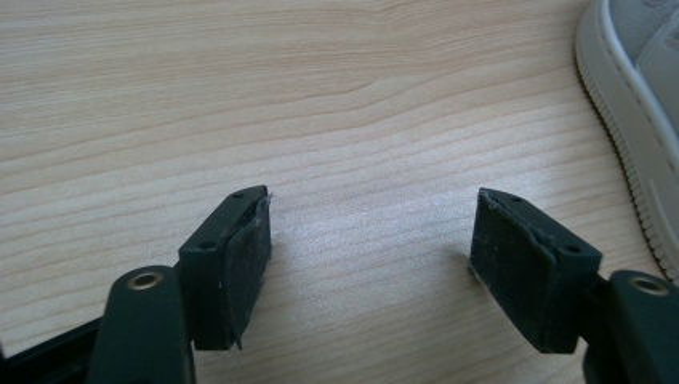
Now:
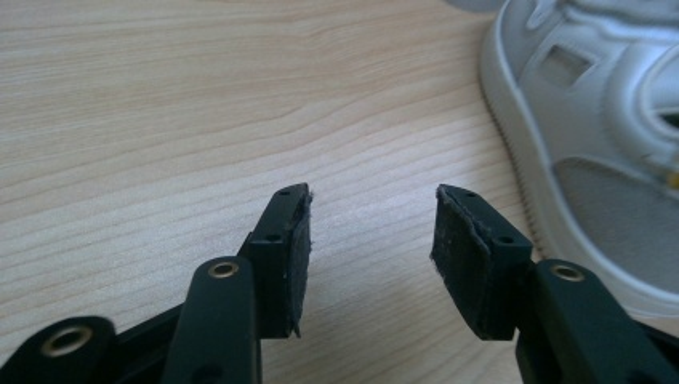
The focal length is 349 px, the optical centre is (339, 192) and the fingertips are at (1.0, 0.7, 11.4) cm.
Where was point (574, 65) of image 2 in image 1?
out of view
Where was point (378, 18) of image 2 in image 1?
out of view
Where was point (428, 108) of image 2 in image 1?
[514, 90]
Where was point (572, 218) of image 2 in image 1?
out of view
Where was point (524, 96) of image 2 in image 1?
[643, 77]
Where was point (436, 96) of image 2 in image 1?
[524, 79]
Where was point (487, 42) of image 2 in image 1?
[587, 20]
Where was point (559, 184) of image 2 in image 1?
out of view
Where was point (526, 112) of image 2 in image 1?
[647, 95]
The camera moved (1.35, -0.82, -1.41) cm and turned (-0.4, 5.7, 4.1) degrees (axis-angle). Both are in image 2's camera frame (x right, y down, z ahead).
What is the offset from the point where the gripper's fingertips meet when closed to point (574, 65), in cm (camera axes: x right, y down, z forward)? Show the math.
Same point in image 1: out of view, so can't triangulate
Depth ~ 11.9 cm
Right of the camera = (x - centre x) * depth / focal length = (574 - 339) * 11.9 / 349 = 8.0 cm
Down from the camera = (y - centre y) * depth / focal length = (65 - 192) * 11.9 / 349 = -4.3 cm
Offset = (right, down, depth) - fingertips = (8.0, -4.3, 11.9) - (1.0, 0.7, 11.4) = (7.0, -5.0, 0.5) cm
Between the fingers? no
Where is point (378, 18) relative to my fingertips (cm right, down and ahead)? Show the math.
Same point in image 1: out of view, so can't triangulate
Depth ~ 20.0 cm
Right of the camera = (x - centre x) * depth / focal length = (378 - 339) * 20.0 / 349 = 2.2 cm
Down from the camera = (y - centre y) * depth / focal length = (18 - 192) * 20.0 / 349 = -10.0 cm
Offset = (right, down, depth) - fingertips = (2.2, -10.0, 20.0) - (1.0, 0.7, 11.4) = (1.2, -10.7, 8.6) cm
Between the fingers? no
